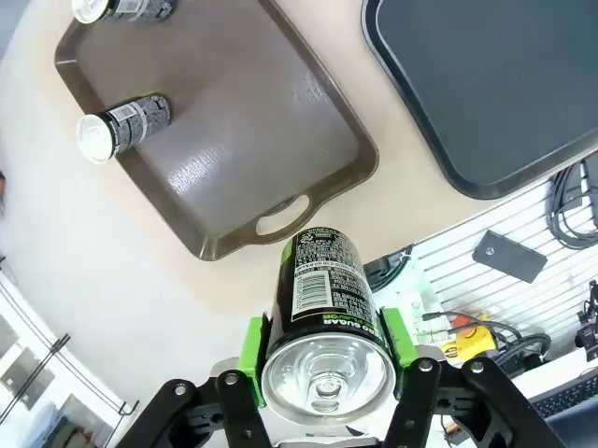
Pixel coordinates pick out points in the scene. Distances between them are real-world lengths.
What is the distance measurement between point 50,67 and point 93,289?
2.135 metres

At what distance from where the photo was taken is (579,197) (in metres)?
0.435

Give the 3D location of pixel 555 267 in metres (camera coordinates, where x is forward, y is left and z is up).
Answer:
(0.532, -0.508, -0.078)

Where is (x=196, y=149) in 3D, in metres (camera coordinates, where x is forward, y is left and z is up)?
(0.397, 0.125, 0.096)

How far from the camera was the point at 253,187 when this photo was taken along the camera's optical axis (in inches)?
16.05

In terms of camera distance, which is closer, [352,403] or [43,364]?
[352,403]

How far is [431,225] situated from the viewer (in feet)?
1.263

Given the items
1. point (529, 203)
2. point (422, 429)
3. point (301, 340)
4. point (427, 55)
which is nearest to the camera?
point (422, 429)

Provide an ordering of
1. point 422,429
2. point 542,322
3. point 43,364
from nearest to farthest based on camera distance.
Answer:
point 422,429
point 542,322
point 43,364

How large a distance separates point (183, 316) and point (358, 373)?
2.035m

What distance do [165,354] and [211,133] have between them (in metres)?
2.336

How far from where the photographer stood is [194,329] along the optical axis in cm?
199.7

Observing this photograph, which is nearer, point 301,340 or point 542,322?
point 301,340

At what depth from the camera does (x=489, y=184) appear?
0.343 meters

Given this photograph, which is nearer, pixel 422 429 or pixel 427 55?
pixel 422 429

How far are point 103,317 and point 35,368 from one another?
1522 millimetres

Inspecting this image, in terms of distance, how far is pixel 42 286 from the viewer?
2.304 m

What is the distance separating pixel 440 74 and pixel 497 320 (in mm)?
551

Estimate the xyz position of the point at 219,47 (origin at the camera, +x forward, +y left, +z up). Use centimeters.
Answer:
(32.6, 8.7, 19.7)

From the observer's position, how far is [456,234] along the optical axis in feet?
1.780

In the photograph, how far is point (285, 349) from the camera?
10.7 centimetres

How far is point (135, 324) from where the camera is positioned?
2.153 meters

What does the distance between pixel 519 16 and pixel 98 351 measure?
11.297 feet
